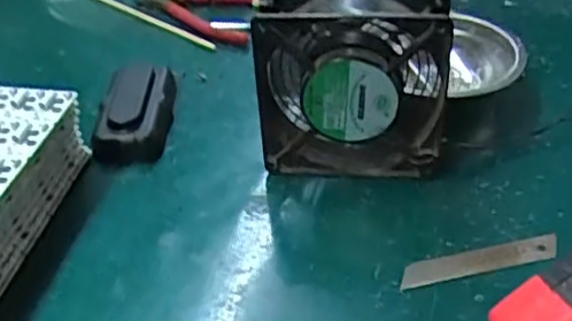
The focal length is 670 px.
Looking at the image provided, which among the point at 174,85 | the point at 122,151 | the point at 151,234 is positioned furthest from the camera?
the point at 174,85

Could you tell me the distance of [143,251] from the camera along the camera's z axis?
0.417 meters

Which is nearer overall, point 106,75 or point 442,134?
point 442,134

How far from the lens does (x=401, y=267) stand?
39.7cm

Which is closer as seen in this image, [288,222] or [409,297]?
[409,297]

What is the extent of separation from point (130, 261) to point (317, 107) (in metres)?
0.150

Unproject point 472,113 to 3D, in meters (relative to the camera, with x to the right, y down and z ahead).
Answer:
(0.134, -0.034, 0.481)

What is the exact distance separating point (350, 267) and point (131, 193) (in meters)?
0.161

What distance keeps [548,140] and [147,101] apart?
0.293m

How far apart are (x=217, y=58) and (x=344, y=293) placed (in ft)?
0.930

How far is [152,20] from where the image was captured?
0.646 meters

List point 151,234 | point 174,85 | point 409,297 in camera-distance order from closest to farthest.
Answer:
point 409,297
point 151,234
point 174,85

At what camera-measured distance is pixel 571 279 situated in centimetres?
20.4

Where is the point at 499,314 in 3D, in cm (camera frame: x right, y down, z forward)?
(6.9, 5.0, 21.5)

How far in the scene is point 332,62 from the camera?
413 mm

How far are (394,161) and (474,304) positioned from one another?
117 millimetres

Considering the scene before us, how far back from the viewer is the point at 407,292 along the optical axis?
1.253ft

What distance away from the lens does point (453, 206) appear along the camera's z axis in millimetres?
431

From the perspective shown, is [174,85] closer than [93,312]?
No

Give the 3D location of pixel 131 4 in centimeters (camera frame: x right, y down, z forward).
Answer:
(-15.4, -15.6, 67.8)

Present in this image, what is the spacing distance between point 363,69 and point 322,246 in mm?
111

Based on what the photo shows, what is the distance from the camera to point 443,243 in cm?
40.9

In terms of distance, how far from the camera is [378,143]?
1.454 ft
